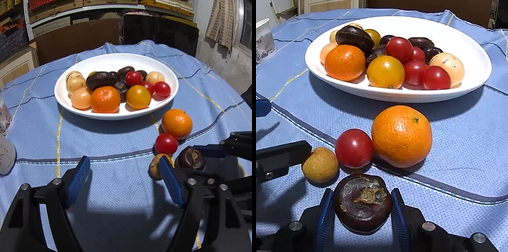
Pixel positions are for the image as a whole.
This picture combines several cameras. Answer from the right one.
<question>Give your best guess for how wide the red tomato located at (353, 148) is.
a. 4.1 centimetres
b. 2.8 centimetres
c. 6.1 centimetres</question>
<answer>b.</answer>
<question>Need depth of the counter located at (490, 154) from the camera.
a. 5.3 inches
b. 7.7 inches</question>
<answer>a.</answer>
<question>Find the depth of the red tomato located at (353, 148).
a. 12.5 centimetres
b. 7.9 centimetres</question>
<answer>a.</answer>
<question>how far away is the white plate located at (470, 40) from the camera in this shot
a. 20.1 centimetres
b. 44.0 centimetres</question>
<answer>a.</answer>
